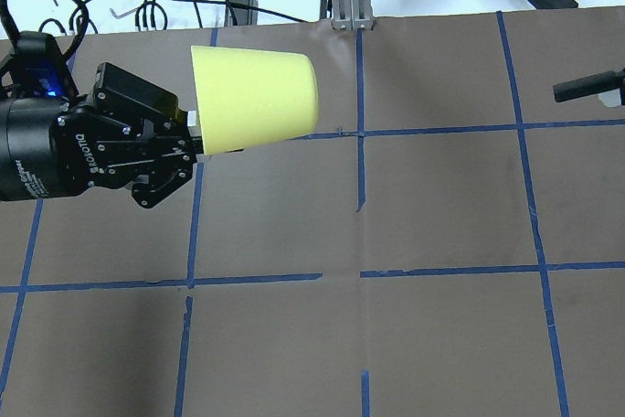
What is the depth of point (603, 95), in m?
0.397
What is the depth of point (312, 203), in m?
0.939
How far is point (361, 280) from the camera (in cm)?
87.8
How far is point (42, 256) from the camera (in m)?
0.922
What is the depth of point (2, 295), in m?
0.903
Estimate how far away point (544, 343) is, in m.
0.830
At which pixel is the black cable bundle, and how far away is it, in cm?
(239, 5), 119.0 cm
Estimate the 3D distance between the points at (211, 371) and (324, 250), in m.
0.229
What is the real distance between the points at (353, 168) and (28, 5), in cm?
79.1
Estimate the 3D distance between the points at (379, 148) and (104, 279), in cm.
44.5
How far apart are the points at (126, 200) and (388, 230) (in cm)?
39.5
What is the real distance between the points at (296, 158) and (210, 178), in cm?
13.3
